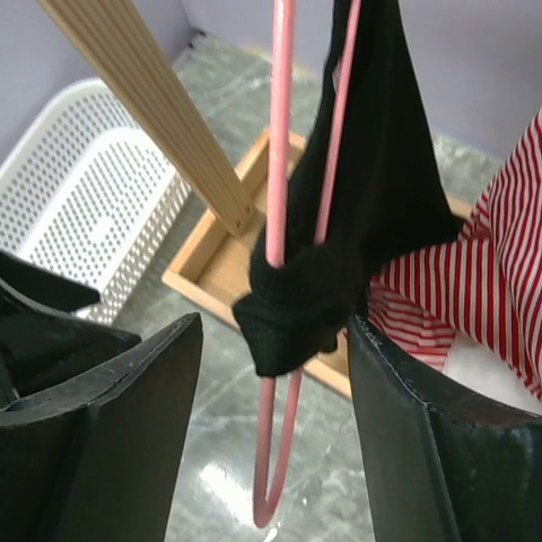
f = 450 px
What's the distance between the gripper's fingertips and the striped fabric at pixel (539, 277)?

7.8 in

